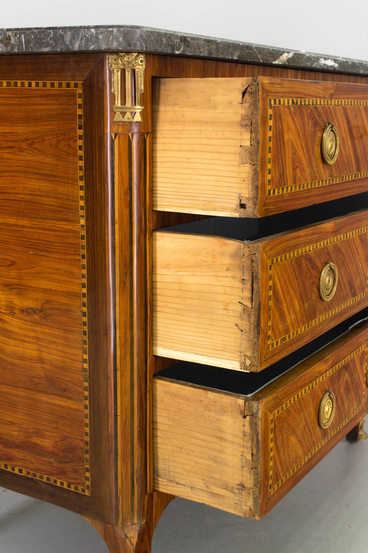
### For the round brass pull at (326, 409) and the gilded ornament at (130, 85), whose distance to the camera is larger?
the round brass pull

### Please tell me the depth of the point at (273, 176) as seen from the camera. (Unit: feet)
4.8 ft

### Depth estimate for the point at (114, 175), please. (Unit: feet)
4.7 ft

### Any idea how far the gilded ornament at (130, 85) is from the round brass pull at (326, 409)? (Unit: feet)
2.1 ft

